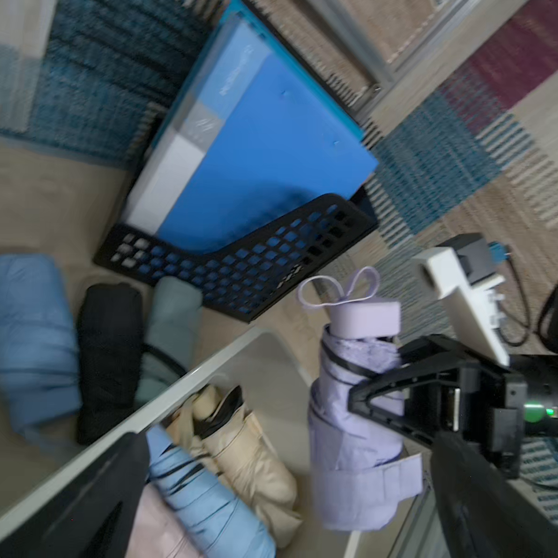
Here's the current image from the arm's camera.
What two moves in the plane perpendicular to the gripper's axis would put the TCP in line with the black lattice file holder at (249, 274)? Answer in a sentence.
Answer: Aligning the claw with the black lattice file holder at (249, 274) in gripper coordinates takes 6.1 cm left and 11.6 cm down.
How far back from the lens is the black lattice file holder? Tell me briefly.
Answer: Looks like 44.5 cm.
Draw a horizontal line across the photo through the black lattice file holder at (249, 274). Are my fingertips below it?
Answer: Yes.
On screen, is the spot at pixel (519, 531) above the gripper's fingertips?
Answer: No.
